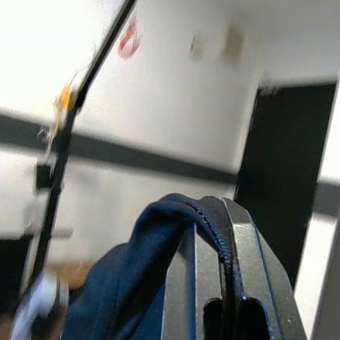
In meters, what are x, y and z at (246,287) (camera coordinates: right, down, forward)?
(0.017, 0.027, 0.066)

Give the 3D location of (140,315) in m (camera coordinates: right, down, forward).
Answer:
(-0.010, 0.050, 0.104)

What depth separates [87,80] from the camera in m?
1.147

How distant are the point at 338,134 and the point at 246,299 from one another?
3.167 ft

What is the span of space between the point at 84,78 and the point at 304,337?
3.945 feet

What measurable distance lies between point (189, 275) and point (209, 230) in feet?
0.044

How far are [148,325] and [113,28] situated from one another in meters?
1.110

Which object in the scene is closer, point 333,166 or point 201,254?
point 201,254

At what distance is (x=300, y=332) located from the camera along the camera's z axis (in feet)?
0.198

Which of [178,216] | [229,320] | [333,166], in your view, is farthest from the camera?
[333,166]

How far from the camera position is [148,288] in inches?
4.05

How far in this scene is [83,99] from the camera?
3.870ft

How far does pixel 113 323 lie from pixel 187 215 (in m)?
0.053

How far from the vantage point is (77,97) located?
117.1 centimetres

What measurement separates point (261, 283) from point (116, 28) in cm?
112.7

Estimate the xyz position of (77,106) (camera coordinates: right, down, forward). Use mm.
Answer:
(-358, -248, 1189)

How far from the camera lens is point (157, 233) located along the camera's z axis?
0.100m

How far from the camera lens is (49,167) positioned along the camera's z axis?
124.1 cm

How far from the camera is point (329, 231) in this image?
882 mm

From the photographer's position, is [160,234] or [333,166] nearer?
[160,234]

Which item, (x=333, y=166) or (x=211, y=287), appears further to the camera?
(x=333, y=166)

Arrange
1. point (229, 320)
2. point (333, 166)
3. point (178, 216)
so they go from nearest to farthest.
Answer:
point (229, 320), point (178, 216), point (333, 166)

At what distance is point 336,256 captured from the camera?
884mm
